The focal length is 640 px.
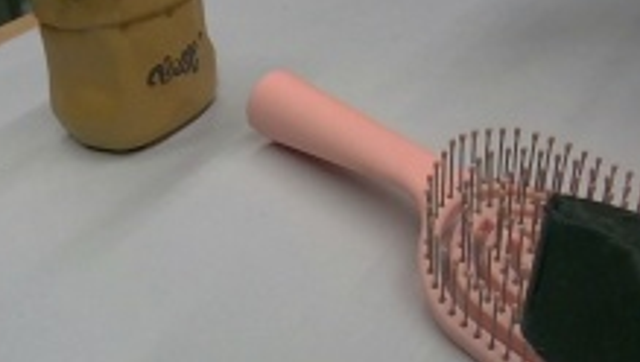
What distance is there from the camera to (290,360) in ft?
0.611

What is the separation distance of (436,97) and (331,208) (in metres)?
0.101

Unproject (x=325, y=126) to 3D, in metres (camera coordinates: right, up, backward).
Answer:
(0.001, 0.021, -0.257)

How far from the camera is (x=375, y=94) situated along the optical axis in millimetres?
327

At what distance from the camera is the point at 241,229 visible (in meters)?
0.241

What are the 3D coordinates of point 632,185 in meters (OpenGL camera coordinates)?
(0.112, -0.003, -0.253)

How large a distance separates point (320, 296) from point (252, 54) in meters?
0.209

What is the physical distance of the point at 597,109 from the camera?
0.993ft

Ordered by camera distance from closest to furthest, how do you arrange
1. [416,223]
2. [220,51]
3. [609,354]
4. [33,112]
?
[609,354], [416,223], [33,112], [220,51]

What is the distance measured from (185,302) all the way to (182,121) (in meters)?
0.120

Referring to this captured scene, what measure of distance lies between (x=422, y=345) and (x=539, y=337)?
0.318ft

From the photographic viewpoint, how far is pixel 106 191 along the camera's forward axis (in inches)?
10.51

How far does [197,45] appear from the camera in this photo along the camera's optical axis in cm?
30.0

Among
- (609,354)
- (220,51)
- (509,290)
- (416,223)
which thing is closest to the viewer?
(609,354)

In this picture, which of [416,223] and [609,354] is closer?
[609,354]

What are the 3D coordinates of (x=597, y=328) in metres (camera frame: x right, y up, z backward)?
(0.035, -0.019, -0.086)

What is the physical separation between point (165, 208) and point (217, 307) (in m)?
0.064

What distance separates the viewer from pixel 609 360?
0.084 m

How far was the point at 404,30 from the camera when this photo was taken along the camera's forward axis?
392mm

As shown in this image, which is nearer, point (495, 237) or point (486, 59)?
point (495, 237)

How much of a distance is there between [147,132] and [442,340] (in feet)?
0.544

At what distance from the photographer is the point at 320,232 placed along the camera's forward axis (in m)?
0.237

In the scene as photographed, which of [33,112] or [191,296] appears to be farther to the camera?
[33,112]
